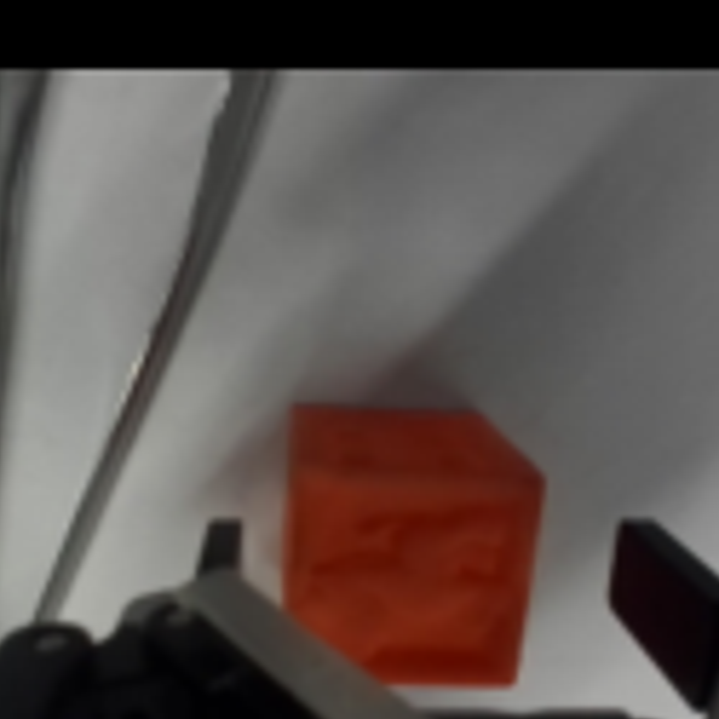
**What's the depth to the red cube at (405, 543)?
[A] 0.639 m
[B] 0.077 m
[C] 0.316 m
[D] 0.156 m**
D

**How far back from the lens is the surface at (66, 198)?
[A] 0.050 m
[B] 0.118 m
[C] 0.077 m
[D] 0.182 m**
D

**How far is the surface at (342, 583) from the red cube at (405, 543)?**
0.017 m

